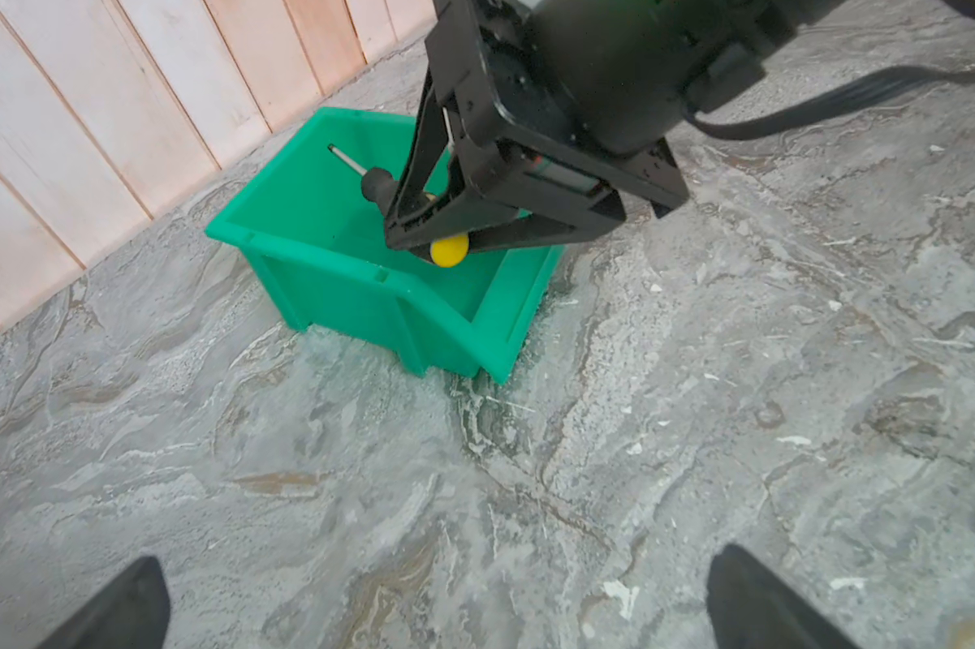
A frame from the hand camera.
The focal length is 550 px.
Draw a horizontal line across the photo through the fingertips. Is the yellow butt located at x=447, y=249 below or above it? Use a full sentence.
In the photo, the yellow butt located at x=447, y=249 is above the fingertips.
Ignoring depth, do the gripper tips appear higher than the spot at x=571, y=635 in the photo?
Yes.
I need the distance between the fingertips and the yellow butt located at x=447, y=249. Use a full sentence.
The gap between the jaw tips and the yellow butt located at x=447, y=249 is about 15.0 centimetres.
